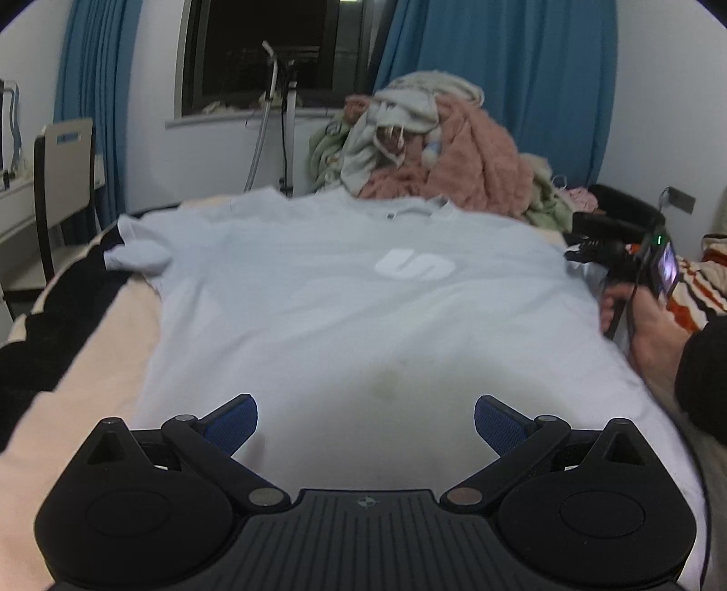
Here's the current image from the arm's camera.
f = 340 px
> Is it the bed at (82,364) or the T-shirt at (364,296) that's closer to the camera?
bed
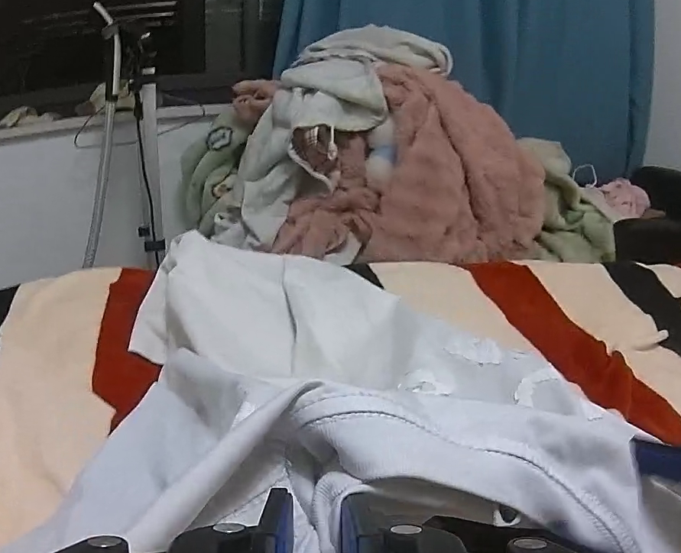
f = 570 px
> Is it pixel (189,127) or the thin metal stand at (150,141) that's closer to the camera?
thin metal stand at (150,141)
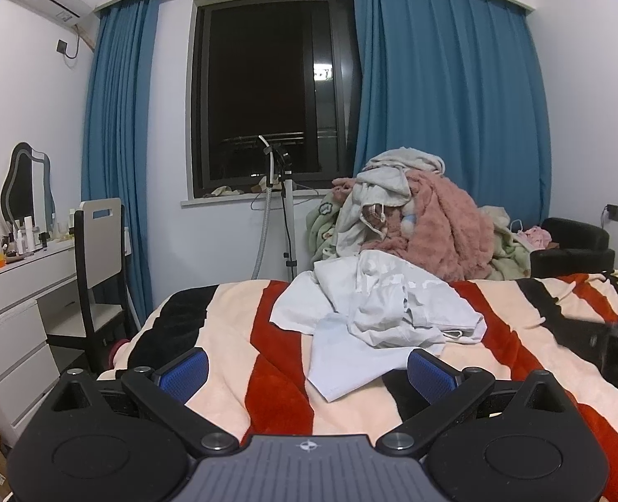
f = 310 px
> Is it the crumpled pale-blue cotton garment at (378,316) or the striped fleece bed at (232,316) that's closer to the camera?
crumpled pale-blue cotton garment
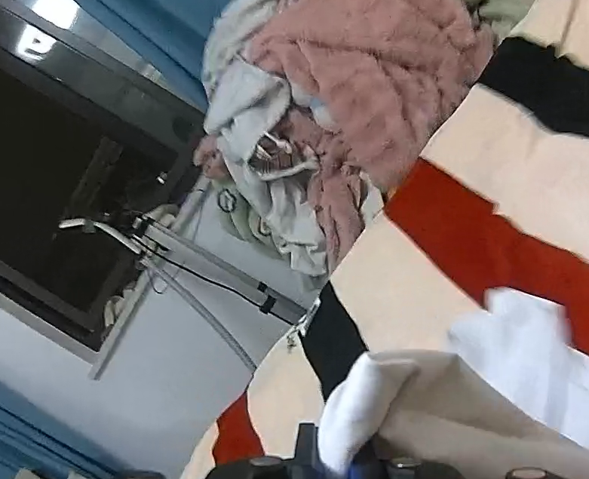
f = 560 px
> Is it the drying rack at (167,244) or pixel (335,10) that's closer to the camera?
pixel (335,10)
